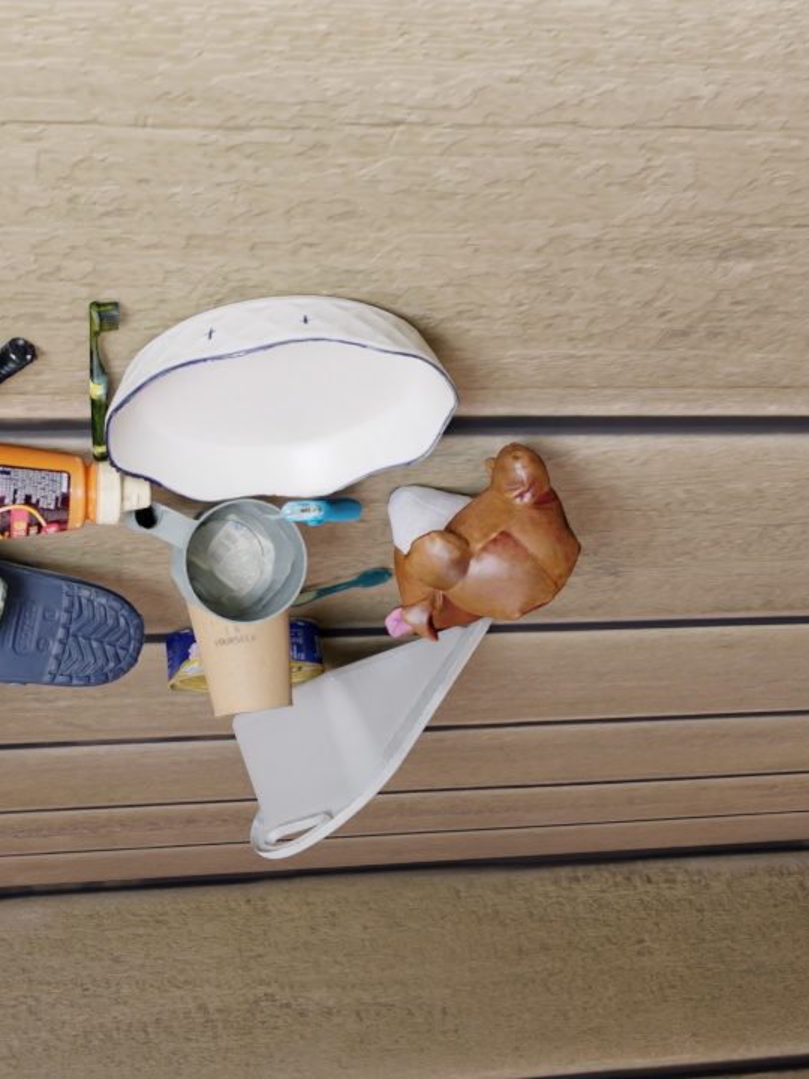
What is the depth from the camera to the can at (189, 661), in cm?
129.0
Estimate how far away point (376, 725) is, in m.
1.225
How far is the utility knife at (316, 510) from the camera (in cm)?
90.3
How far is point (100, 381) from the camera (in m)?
0.800
